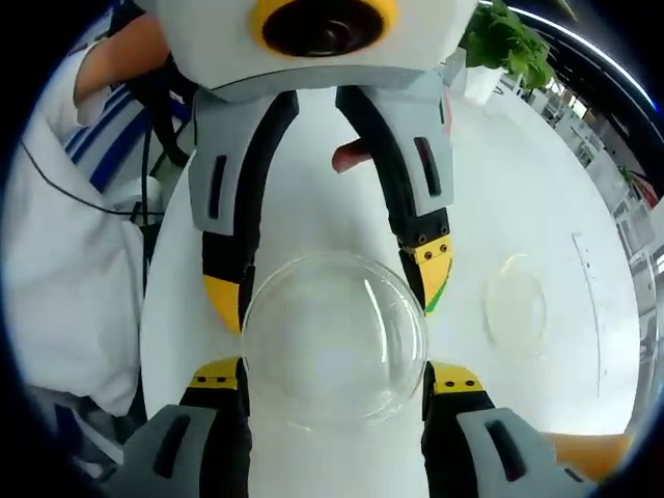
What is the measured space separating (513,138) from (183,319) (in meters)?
0.605

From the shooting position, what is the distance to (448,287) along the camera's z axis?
162 millimetres

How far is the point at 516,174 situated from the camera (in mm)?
248

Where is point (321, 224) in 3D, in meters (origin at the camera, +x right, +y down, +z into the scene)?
(-0.017, -0.026, 0.178)

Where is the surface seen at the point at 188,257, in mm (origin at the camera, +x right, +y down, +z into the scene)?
(-133, 1, 156)

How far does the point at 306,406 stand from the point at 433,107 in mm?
163

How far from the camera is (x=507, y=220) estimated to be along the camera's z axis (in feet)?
0.660

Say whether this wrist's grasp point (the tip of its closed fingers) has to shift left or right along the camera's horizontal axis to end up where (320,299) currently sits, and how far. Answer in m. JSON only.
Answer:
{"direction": "left", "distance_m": 0.025}

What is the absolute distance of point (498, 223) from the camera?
0.197 m

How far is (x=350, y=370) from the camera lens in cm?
11.7

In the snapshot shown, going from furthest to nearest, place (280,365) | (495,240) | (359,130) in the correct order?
(495,240)
(280,365)
(359,130)

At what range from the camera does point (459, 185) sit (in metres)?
0.215

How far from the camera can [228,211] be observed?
83 mm

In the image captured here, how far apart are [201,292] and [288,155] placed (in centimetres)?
16.2

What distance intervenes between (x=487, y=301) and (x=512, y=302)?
35mm

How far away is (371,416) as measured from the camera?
0.104 metres

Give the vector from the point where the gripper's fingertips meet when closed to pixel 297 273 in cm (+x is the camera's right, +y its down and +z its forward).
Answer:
(-4.0, -4.4, 1.4)

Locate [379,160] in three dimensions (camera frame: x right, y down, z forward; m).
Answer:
(0.017, -0.044, 0.094)

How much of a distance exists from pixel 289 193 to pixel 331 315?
0.118m

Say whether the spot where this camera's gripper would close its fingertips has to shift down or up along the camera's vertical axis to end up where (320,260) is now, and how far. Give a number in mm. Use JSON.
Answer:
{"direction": "up", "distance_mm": 52}

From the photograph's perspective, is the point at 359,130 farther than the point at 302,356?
No

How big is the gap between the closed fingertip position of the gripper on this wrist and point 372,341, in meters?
0.009

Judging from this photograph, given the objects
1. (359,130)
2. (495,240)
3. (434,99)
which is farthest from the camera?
(495,240)

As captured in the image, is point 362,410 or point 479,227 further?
point 479,227

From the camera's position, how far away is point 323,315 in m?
0.131

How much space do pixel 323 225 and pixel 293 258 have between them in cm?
3.7

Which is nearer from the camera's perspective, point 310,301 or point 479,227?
point 310,301
